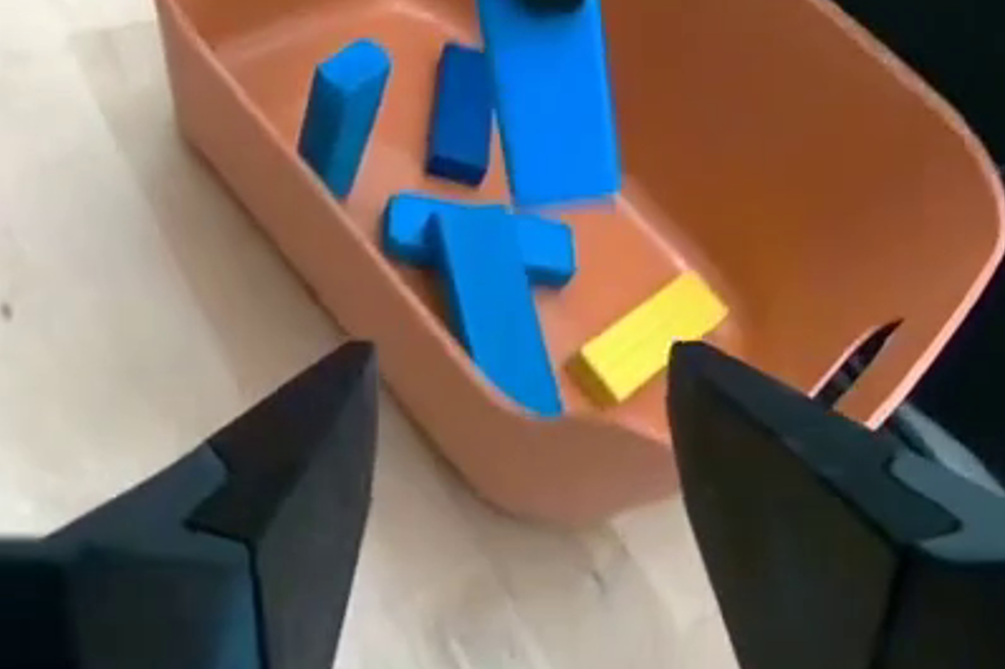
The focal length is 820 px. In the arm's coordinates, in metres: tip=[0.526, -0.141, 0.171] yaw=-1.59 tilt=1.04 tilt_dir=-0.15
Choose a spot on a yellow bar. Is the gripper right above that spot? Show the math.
Yellow bar: at (647, 337)
Going straight down, the gripper lands at: (348, 641)
Offset right in the image ≈ 0.106 m
Offset up in the image ≈ 0.111 m
Image right, in the arm's axes = (cos(yaw), sin(yaw)) = (cos(-1.59), sin(-1.59)) = (-0.019, -1.000)
Image up, in the arm's axes = (-sin(yaw), cos(yaw)) = (1.000, -0.019)
Move = offset right * image right + offset up * image up = 0.106 * (-0.019, -1.000) + 0.111 * (1.000, -0.019) = (0.109, -0.108) m
Target = tip + move = (0.526, -0.141) + (0.109, -0.108) = (0.635, -0.249) m
Distance to move = sqrt(0.109^2 + (-0.108)^2) = 0.153 m
Lined up (within 0.02 m)? 0.153 >= 0.02, so no
